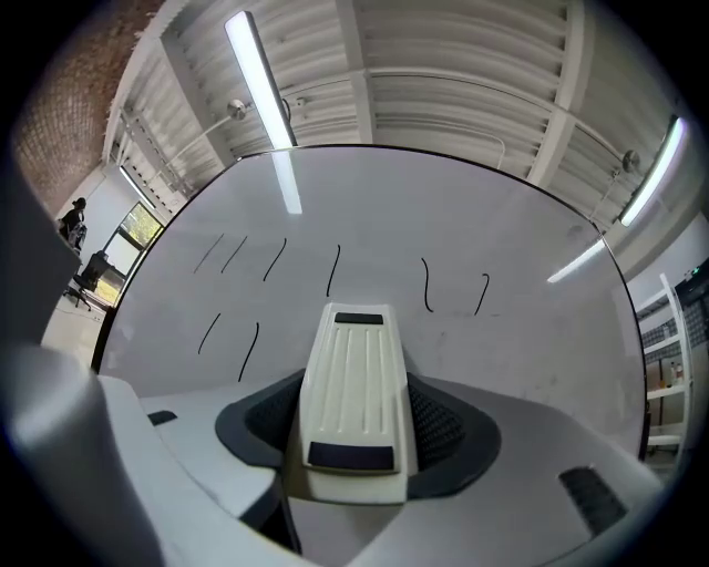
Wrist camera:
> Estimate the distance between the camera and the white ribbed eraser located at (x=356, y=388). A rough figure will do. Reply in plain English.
Maybe 7 centimeters.
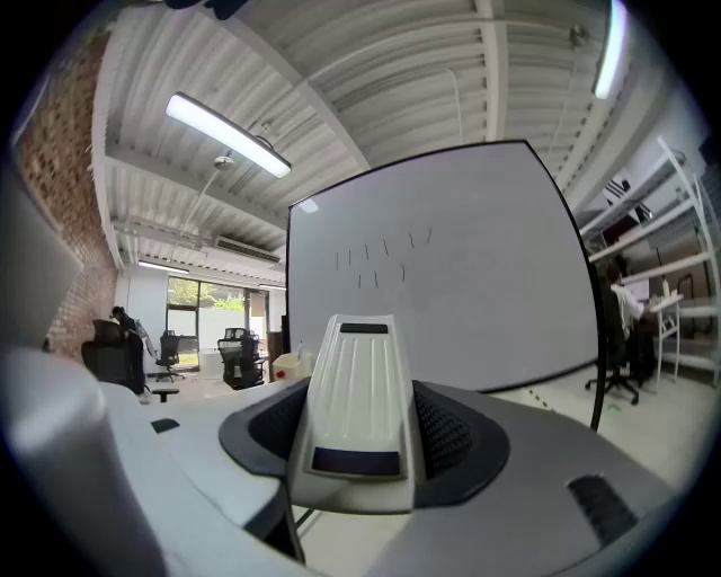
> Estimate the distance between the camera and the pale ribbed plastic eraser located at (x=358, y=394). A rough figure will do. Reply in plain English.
Maybe 7 centimeters.
